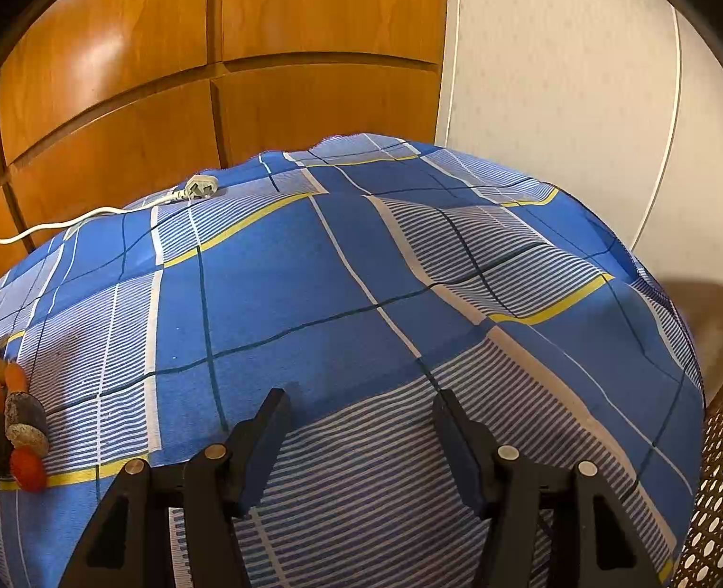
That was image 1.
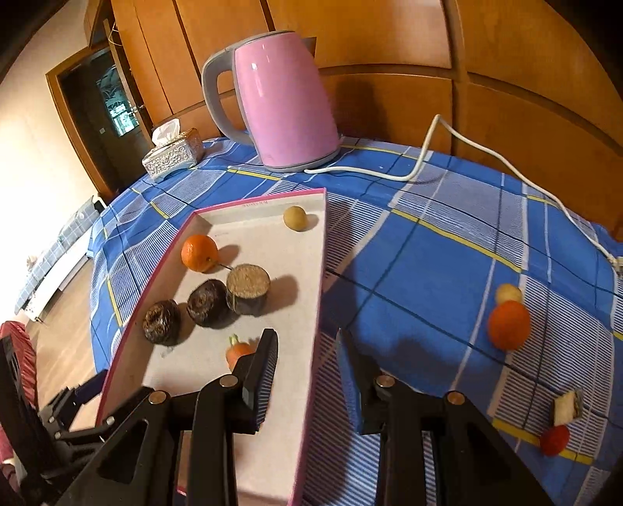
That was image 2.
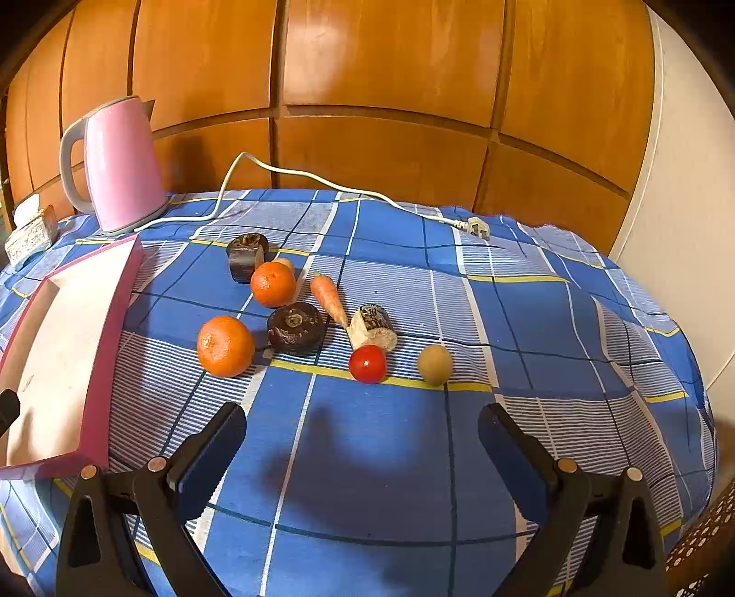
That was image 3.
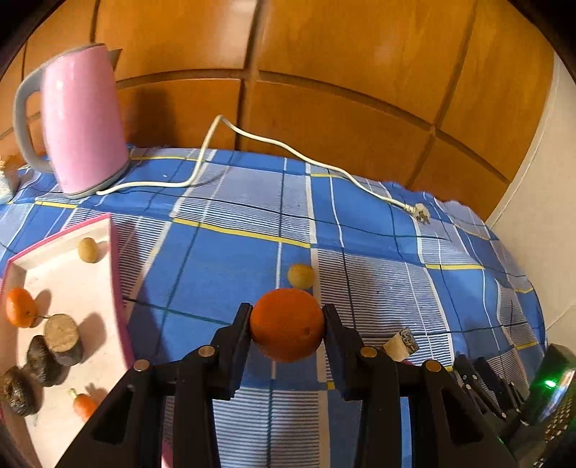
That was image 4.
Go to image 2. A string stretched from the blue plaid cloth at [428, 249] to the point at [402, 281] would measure 5 cm.
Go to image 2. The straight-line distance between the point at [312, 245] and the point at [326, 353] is 12 cm.
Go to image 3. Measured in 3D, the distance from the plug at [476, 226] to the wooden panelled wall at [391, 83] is 28 cm.
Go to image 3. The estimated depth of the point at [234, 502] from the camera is 12 cm.
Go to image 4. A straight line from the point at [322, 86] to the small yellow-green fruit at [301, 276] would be 34 cm long.
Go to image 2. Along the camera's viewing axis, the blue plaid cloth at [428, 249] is 22 cm out.
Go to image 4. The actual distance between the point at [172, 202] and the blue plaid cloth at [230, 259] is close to 12 cm.
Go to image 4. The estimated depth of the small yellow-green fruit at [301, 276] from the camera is 21 cm.
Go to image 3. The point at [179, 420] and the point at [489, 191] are 56 cm apart.
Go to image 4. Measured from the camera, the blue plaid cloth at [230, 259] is 22 cm away.
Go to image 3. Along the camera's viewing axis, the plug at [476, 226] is 37 cm out.
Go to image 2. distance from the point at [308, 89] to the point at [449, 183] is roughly 25 cm
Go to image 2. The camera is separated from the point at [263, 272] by 20 cm.
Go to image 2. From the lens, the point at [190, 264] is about 23 cm away.
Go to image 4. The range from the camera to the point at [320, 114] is 35 cm.
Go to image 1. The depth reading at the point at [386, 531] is 8 cm.
